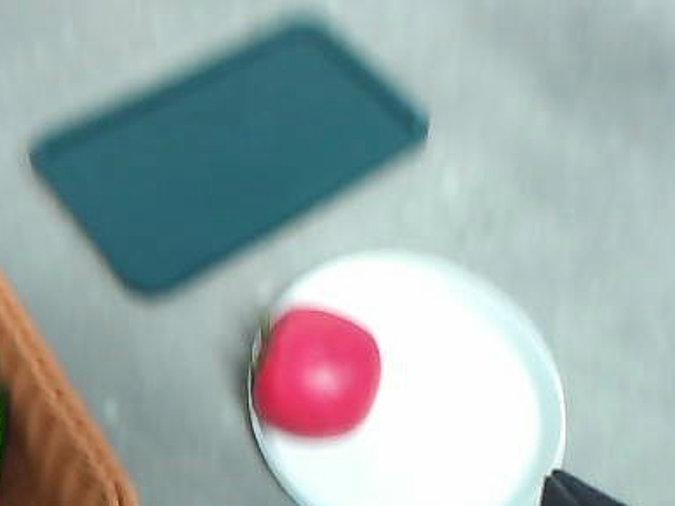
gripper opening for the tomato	67 mm
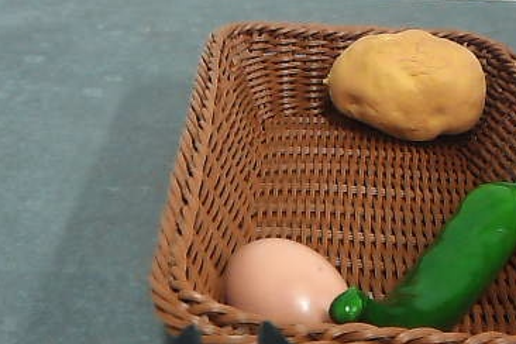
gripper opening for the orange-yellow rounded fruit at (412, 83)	62 mm
